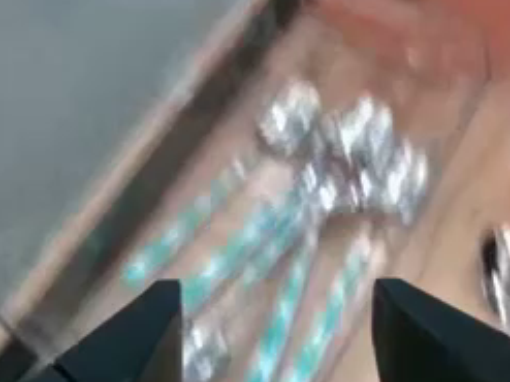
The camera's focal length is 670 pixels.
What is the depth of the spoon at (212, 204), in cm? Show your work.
Physical size: about 17.9 cm
Edge pixels: (138, 288), (315, 91)
Apparent size = sqrt((315 - 138)^2 + (288 - 91)^2) = 265 px
Distance = focal length * physical size / apparent size = 670 * 17.9 / 265 = 45.3 cm
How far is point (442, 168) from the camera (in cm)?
43.2
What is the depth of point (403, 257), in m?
0.409
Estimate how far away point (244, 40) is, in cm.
48.8
